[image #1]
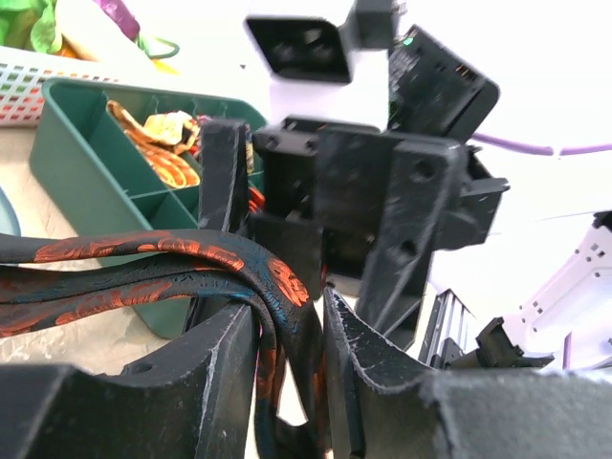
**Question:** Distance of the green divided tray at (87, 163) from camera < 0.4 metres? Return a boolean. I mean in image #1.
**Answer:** True

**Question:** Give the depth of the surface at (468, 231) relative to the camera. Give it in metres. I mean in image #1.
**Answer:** That's 0.177 metres.

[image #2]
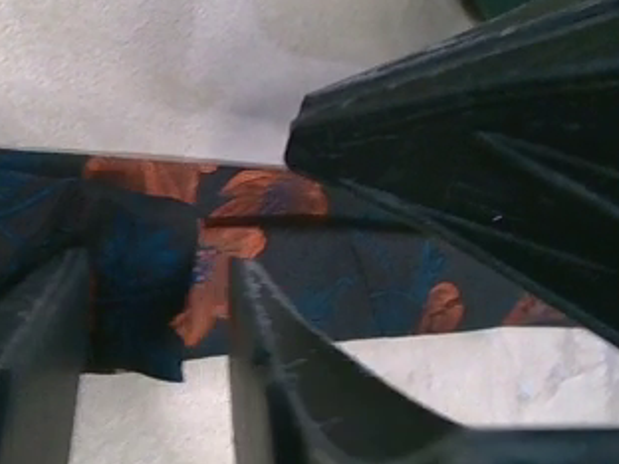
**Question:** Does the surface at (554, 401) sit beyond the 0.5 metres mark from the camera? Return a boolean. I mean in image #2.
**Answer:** False

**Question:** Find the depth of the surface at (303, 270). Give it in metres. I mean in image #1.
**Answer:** I'd estimate 0.196 metres.

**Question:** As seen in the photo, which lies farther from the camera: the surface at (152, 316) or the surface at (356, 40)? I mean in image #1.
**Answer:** the surface at (152, 316)

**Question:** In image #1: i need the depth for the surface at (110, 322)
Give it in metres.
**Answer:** Somewhere near 0.296 metres.

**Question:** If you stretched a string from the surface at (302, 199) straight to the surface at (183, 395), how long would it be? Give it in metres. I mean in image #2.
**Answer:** Straight line: 0.057 metres.

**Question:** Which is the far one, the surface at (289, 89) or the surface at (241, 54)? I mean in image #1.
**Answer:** The surface at (241, 54), I'd say.

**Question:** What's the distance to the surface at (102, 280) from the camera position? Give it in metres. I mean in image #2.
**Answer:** The surface at (102, 280) sits about 0.151 metres away.

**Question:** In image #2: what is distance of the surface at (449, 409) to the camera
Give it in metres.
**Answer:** Roughly 0.286 metres from the viewpoint.

